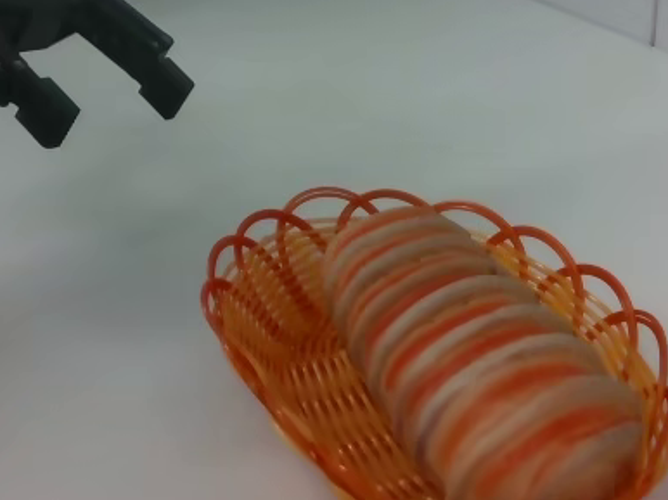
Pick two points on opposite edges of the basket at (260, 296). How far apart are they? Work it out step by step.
Real size ≈ 13.4 cm
Opposite edges: (231, 362), (666, 384)
Size in the image = √((666 − 231)² + (384 − 362)²) = 436 px
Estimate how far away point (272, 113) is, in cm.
61.6
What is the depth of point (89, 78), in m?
0.695
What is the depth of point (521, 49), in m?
0.661
